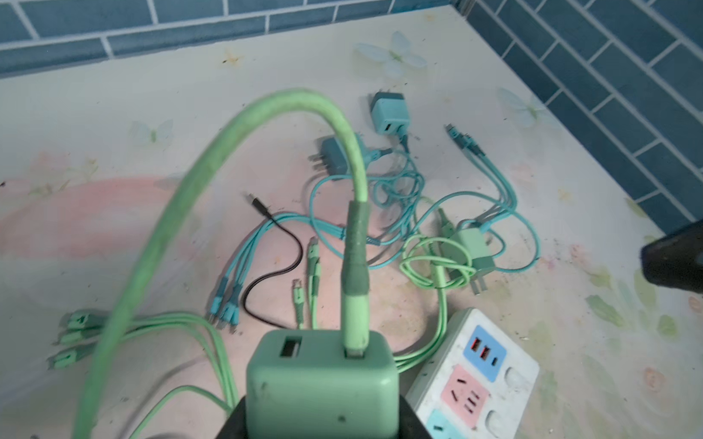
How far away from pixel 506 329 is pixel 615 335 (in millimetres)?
147

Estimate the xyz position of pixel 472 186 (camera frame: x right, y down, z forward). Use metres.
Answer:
(0.157, -0.037, 0.403)

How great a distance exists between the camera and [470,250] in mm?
303

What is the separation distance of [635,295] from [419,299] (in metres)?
0.30

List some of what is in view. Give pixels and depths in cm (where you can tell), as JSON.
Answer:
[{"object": "green cable", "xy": [205, 173]}, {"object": "green charger block", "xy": [321, 387], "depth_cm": 6.7}]

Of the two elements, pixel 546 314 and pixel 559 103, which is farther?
pixel 559 103

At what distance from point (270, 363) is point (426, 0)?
0.71 metres

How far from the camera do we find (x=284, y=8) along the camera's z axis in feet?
1.46

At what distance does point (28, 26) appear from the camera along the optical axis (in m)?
0.28

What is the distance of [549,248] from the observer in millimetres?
393

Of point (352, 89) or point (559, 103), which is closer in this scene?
point (352, 89)

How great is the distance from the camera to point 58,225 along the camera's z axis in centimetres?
23.1

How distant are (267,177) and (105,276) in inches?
6.78

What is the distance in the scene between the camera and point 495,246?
369 millimetres

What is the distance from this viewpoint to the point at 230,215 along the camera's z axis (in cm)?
28.3

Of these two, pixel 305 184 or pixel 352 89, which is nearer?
pixel 305 184

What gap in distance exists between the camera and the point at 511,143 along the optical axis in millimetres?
467

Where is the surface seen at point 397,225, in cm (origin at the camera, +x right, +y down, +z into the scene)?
(4.6, 0.8, 30.6)
